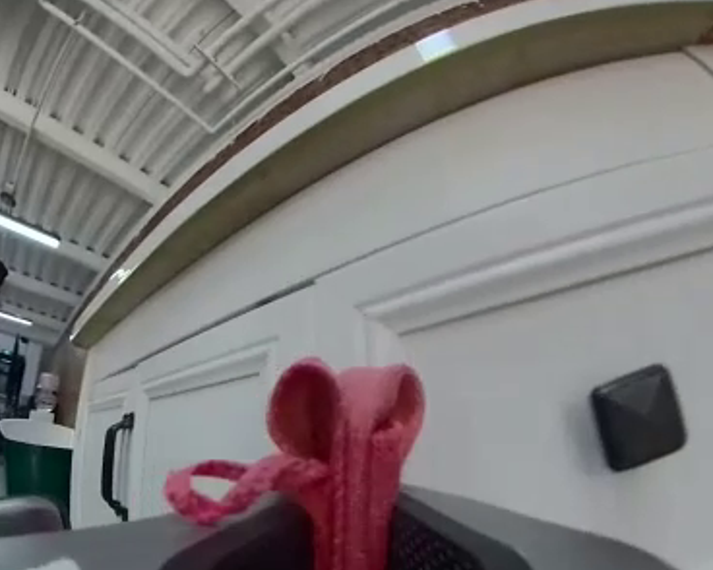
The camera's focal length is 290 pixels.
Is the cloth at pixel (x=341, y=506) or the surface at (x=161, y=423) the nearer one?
cloth at pixel (x=341, y=506)
